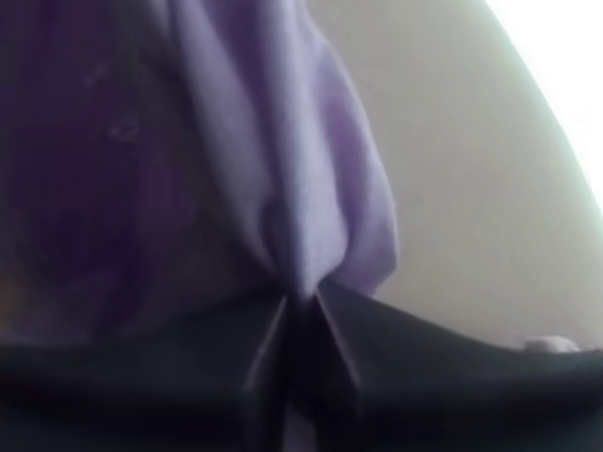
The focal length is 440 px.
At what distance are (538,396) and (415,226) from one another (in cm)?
29.6

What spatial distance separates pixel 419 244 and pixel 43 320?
26.9 cm

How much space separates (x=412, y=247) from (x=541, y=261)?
137 millimetres

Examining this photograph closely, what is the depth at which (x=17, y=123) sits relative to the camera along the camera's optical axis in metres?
0.240

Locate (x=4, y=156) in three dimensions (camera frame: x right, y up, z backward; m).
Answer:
(-0.194, 0.040, -0.238)

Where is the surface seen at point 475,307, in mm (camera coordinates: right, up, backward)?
(137, -68, -330)

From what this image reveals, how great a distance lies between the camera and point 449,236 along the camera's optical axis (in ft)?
1.098

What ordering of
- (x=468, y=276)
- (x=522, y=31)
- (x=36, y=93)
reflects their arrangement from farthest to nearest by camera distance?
1. (x=522, y=31)
2. (x=468, y=276)
3. (x=36, y=93)

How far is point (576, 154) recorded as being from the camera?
390mm

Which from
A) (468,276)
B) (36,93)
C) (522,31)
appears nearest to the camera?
(36,93)

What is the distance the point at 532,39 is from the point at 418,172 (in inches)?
9.42

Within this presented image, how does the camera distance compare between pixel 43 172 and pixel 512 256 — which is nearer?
pixel 43 172

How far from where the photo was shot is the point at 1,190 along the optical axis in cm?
23.8

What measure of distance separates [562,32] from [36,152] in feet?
1.807

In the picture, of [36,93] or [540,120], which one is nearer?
[36,93]

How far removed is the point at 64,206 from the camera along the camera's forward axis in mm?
242

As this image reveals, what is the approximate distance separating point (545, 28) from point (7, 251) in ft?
1.851

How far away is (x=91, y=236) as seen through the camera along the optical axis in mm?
243

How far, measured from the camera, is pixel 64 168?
0.242m

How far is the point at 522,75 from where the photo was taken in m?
0.389

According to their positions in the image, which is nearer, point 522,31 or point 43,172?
point 43,172

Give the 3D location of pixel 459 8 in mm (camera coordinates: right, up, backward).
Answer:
(160, 215, -384)

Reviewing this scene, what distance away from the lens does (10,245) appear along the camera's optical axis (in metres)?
0.241
